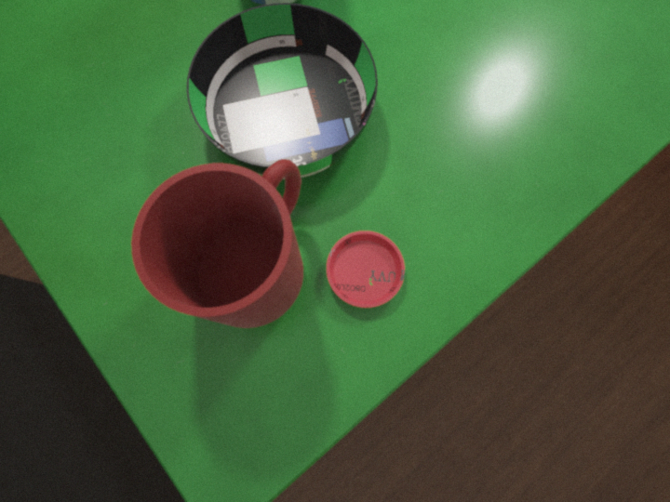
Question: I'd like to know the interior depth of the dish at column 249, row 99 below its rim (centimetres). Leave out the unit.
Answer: 3.3

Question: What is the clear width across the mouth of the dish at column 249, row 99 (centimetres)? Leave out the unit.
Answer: 13.0

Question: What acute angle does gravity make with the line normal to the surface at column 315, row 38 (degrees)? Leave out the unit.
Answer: 73

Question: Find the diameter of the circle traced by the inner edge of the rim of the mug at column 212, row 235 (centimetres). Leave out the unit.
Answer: 7.1

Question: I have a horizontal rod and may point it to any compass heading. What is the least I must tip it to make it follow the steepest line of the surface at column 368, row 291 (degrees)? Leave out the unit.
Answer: 0

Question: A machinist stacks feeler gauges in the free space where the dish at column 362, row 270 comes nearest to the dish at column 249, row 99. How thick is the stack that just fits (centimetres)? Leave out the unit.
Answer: 5.1

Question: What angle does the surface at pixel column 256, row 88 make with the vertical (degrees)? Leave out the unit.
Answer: 90

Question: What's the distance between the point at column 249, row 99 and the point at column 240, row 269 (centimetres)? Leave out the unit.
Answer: 13.5

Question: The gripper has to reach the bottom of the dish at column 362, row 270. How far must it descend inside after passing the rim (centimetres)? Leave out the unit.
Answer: 0.7

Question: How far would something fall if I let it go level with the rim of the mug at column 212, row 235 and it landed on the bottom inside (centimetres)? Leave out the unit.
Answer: 8.7

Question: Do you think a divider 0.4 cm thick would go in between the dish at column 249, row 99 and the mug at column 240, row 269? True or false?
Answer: True

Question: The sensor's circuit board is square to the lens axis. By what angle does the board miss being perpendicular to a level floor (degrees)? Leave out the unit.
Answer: 75

